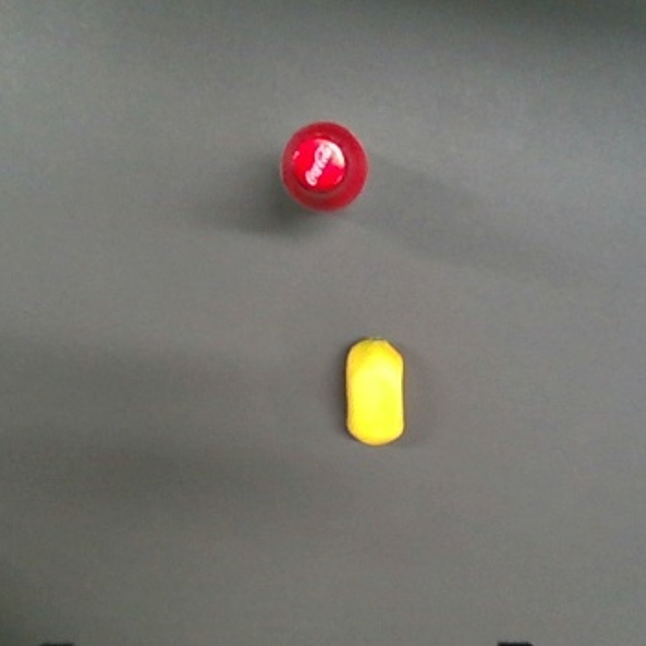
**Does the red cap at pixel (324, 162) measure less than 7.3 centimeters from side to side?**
yes

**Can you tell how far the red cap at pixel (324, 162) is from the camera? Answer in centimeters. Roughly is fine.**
35 centimeters

